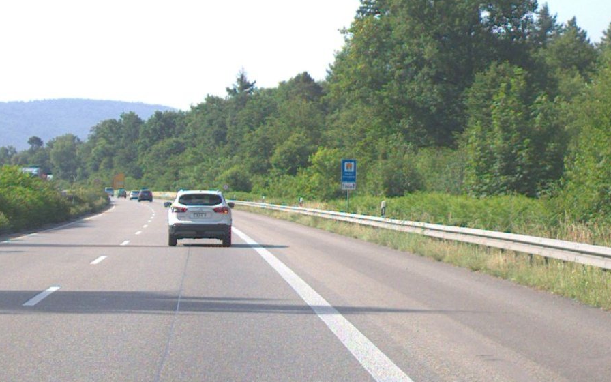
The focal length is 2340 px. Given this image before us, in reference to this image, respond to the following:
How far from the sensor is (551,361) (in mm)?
20462

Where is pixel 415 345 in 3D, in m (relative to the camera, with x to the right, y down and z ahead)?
(1.06, 1.48, 22.61)

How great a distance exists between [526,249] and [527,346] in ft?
70.5

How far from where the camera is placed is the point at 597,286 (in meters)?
33.9

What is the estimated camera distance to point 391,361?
66.6ft

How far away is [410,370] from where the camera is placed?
1940 centimetres

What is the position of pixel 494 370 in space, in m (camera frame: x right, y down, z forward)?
(1.58, 1.49, 19.64)

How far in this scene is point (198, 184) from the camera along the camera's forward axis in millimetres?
64391

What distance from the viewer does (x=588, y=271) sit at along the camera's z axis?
117 ft

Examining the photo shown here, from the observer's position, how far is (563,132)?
75.9 m

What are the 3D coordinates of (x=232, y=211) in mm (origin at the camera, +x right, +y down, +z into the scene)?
(-2027, 561, 64462)

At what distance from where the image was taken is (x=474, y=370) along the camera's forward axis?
19477 millimetres

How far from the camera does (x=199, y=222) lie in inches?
2534
